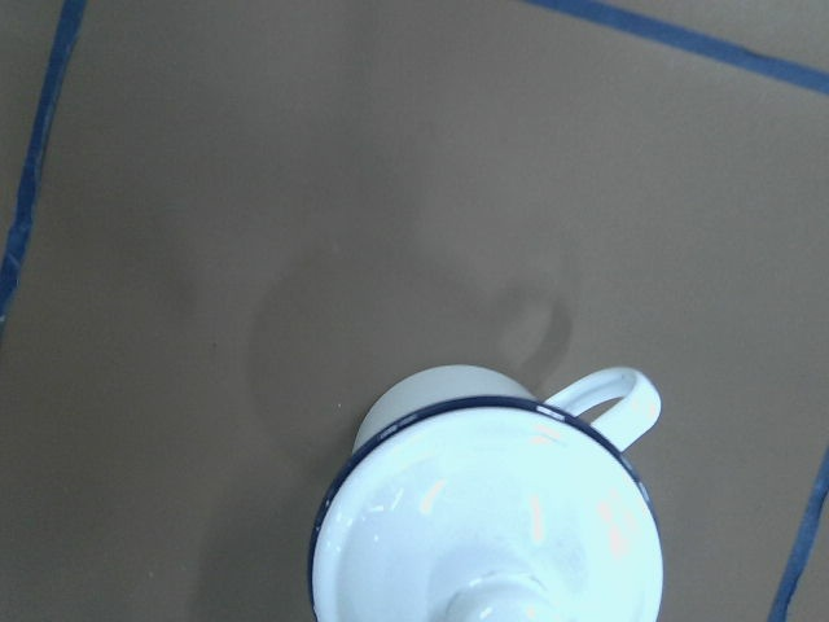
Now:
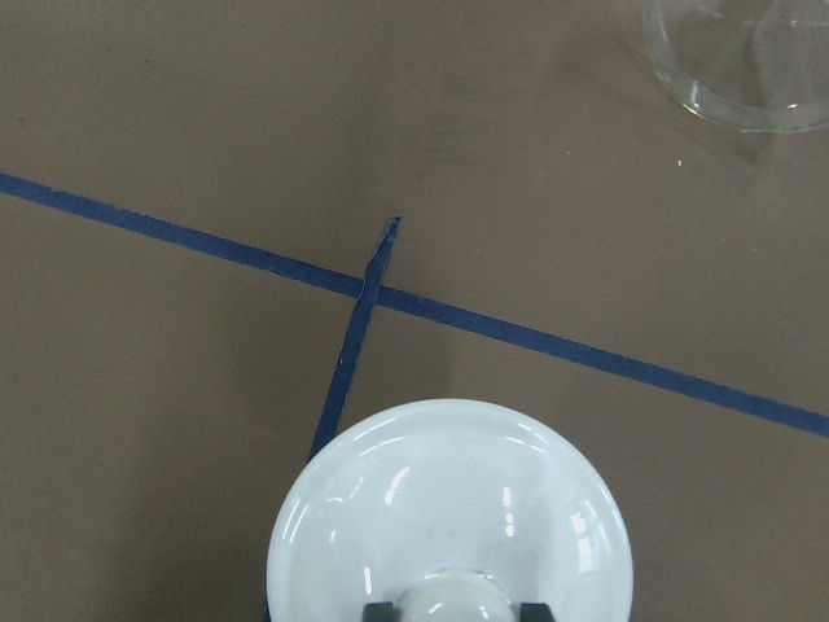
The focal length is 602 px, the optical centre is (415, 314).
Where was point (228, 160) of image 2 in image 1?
out of view
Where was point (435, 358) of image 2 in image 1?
out of view
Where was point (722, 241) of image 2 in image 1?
out of view
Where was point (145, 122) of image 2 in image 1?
out of view
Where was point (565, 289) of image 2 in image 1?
out of view
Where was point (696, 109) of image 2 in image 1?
out of view
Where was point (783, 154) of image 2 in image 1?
out of view
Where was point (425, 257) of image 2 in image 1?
out of view
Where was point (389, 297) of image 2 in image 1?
out of view
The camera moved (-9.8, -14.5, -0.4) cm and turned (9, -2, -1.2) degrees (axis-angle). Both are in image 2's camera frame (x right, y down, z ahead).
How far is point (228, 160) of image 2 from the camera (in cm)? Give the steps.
Same point in image 1: out of view, so can't triangulate
Depth by eye ≈ 30.0 cm
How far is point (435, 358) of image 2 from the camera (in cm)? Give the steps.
Same point in image 1: out of view, so can't triangulate
Depth by eye ≈ 29.1 cm
